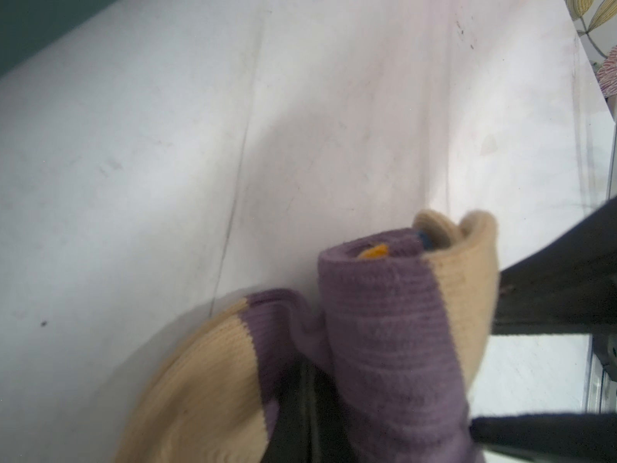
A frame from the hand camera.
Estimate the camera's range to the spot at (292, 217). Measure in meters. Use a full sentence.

The z-distance from the camera to the spot at (292, 217) is 0.105 m.

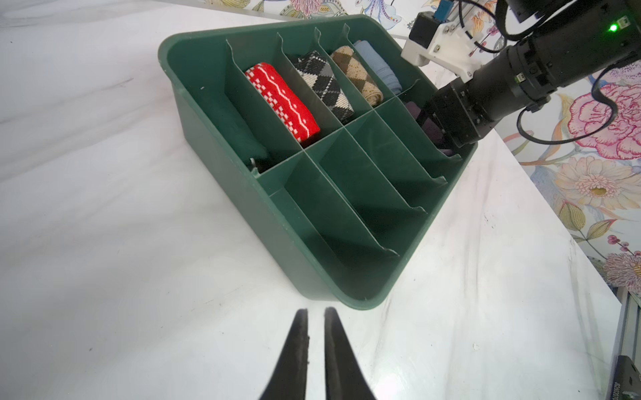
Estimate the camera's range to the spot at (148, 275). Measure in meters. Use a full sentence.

The z-distance from the camera to the spot at (148, 275) is 0.173 m.

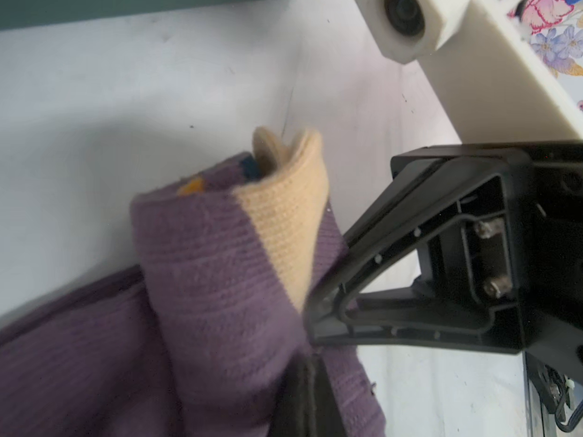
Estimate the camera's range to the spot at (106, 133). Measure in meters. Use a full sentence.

The z-distance from the camera to the spot at (106, 133) is 0.101 m.

